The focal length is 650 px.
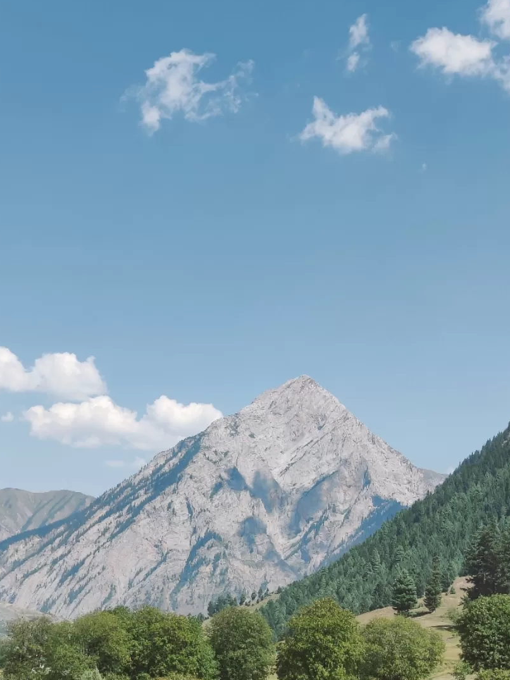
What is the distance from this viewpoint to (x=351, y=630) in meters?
70.1

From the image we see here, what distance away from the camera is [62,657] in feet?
254

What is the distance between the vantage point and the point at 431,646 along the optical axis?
75007 mm

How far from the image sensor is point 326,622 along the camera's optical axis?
69816 mm

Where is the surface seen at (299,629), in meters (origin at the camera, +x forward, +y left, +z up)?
(71.11, -4.63, -31.15)

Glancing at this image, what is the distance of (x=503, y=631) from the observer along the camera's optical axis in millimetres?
76075

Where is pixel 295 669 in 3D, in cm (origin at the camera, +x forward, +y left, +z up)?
(6811, -397, -3396)

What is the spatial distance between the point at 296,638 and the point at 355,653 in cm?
639

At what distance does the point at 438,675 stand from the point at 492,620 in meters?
9.33

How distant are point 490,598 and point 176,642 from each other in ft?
126

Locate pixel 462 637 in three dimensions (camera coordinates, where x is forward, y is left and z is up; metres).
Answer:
(80.17, -24.41, -35.53)

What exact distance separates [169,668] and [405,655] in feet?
90.7

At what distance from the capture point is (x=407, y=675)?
69439 millimetres

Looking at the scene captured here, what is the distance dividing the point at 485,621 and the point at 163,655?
1489 inches

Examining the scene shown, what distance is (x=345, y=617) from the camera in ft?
235

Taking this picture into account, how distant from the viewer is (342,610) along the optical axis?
7404 cm

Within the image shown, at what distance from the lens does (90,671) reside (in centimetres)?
5040
